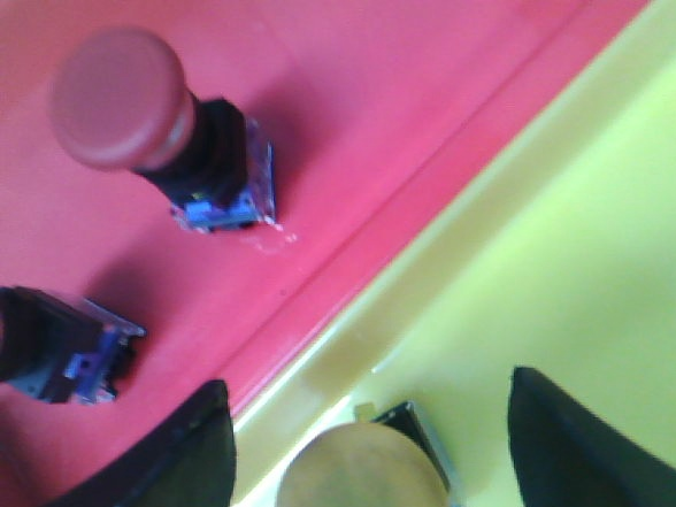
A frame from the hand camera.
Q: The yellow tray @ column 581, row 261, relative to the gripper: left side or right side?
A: right
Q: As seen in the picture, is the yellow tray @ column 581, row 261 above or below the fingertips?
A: above
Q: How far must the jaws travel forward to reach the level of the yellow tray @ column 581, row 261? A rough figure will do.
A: 8 cm
